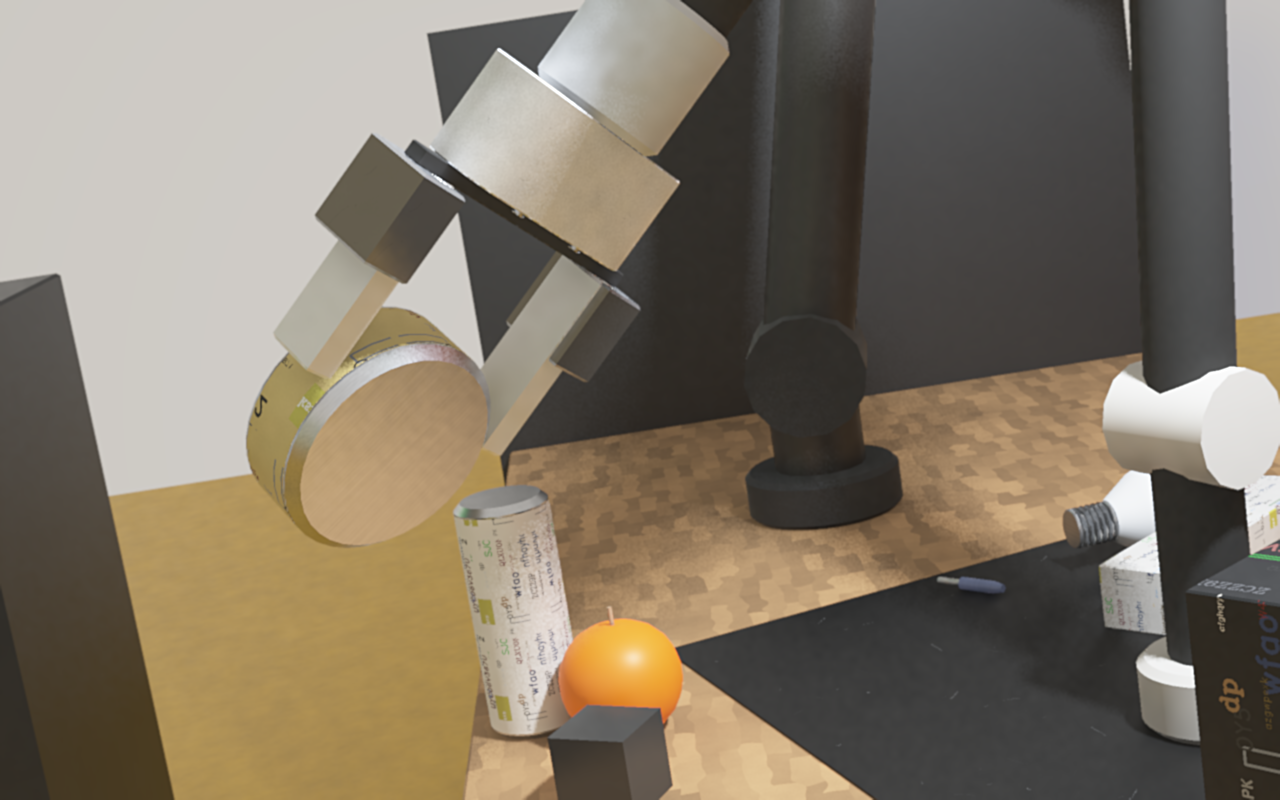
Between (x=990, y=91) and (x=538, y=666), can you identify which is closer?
(x=538, y=666)

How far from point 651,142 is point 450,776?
2515 millimetres

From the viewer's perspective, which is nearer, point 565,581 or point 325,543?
point 325,543

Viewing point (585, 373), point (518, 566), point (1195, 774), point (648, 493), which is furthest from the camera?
point (648, 493)

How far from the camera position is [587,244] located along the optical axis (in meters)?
0.67

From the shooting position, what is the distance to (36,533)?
2122 mm

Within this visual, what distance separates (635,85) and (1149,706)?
456 millimetres

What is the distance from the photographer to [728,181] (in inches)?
67.34

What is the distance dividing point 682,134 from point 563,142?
108.1 cm

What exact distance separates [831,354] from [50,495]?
119.7 centimetres

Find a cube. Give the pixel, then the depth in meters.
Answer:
(611,754), 0.915 meters

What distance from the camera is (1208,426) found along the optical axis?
0.86 meters

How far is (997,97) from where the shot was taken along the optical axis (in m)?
1.70

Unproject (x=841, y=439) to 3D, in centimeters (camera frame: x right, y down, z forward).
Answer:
(14.6, 2.9, 136.6)

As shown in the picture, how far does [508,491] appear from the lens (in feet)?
3.44

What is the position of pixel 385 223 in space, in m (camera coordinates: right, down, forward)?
(-0.082, -0.057, 0.608)

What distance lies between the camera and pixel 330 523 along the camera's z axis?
0.66 metres

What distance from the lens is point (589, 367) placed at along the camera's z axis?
70.7cm
